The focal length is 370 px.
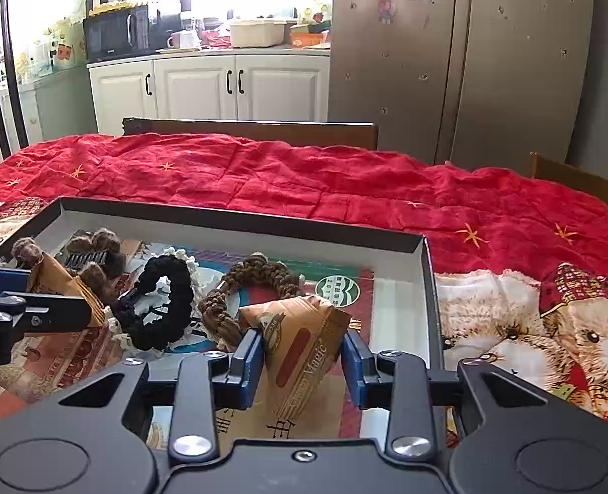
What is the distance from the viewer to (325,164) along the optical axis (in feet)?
1.386

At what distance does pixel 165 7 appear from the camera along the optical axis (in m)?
1.581

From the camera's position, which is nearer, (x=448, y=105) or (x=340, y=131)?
(x=340, y=131)

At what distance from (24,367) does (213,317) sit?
5.31 inches

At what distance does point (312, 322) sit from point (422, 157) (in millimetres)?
1240

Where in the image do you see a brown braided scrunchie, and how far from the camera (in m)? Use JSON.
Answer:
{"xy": [251, 277], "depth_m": 0.242}

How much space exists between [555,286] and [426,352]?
16.2 centimetres

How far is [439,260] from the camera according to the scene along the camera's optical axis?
28.6cm

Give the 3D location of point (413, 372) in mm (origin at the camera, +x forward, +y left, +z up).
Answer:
(85, -27, -31)

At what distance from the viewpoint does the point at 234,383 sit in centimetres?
9.1

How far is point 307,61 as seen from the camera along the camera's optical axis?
1470 millimetres

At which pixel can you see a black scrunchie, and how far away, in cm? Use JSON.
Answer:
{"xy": [169, 302], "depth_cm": 22.3}

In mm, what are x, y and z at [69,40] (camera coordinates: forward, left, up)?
(1563, 1326, 1168)

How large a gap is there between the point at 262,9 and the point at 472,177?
1838 millimetres

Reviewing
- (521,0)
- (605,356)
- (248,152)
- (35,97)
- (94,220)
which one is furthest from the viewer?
(35,97)

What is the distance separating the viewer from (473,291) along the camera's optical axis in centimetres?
25.2

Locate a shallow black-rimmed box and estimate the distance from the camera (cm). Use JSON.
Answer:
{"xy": [422, 253], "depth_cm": 24.3}

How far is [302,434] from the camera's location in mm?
164

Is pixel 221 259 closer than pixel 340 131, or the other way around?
pixel 221 259

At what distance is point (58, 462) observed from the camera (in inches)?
1.70
